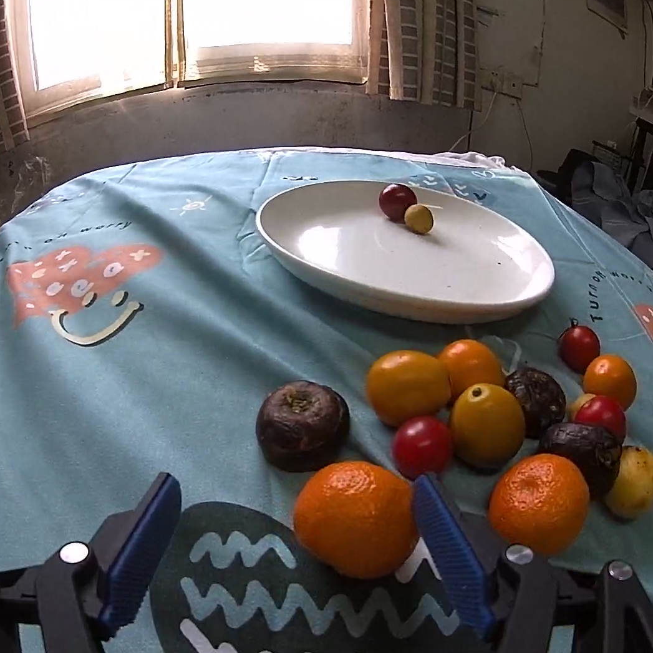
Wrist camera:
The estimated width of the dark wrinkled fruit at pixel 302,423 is 4.0 centimeters.
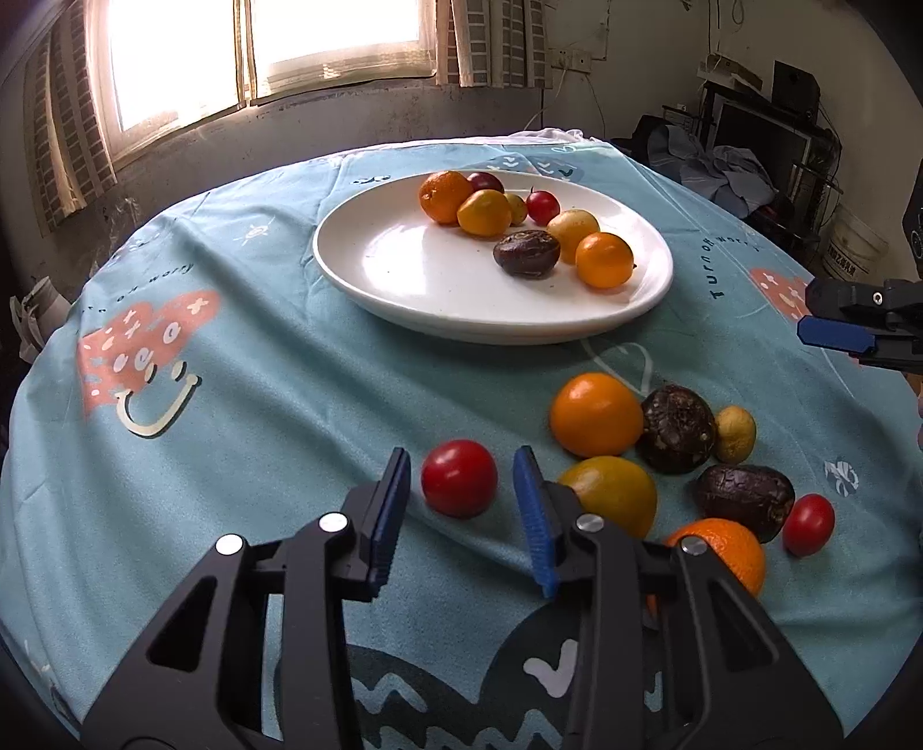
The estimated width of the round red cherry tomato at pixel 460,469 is 2.6 centimeters.
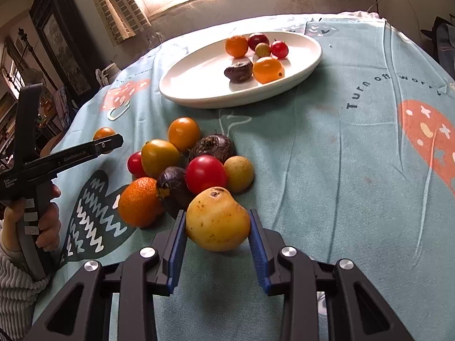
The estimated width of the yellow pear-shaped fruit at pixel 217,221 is 3.6 centimeters.
